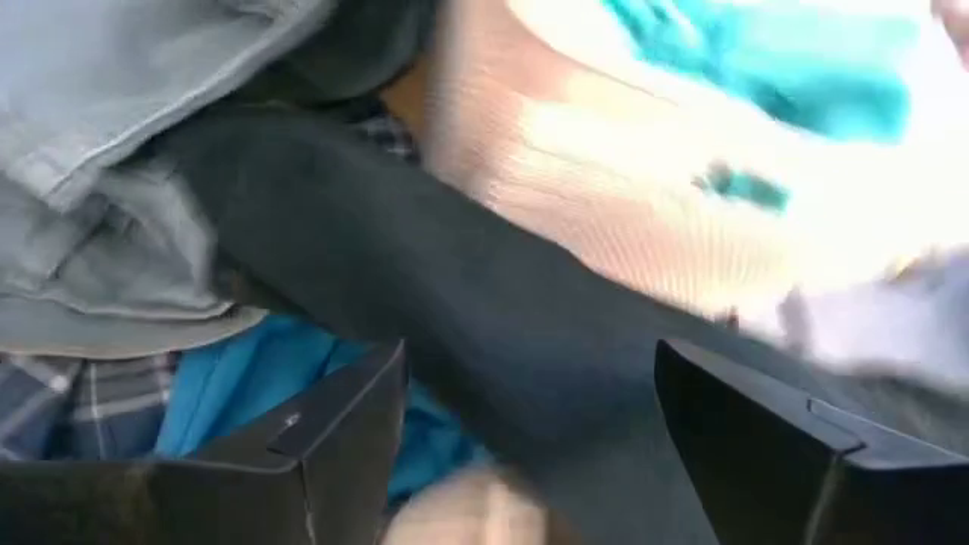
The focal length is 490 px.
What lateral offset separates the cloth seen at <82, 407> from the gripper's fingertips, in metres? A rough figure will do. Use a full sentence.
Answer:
With respect to the gripper tips, the lateral displacement of the cloth seen at <82, 407> is 0.18 m to the left.
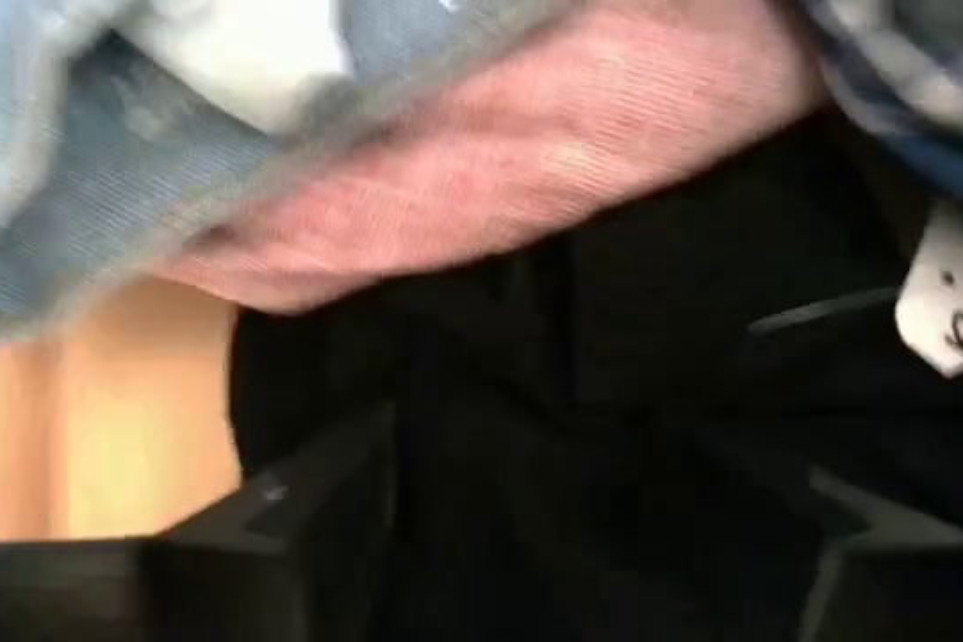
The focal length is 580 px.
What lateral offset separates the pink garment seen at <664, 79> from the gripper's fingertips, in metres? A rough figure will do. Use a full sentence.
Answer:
With respect to the gripper tips, the lateral displacement of the pink garment seen at <664, 79> is 0.02 m to the right.
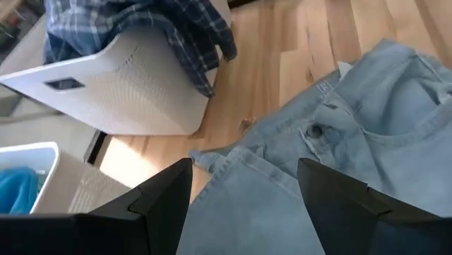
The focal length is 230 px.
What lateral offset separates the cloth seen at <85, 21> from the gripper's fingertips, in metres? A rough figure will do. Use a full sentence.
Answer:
With respect to the gripper tips, the lateral displacement of the cloth seen at <85, 21> is 0.17 m to the left.
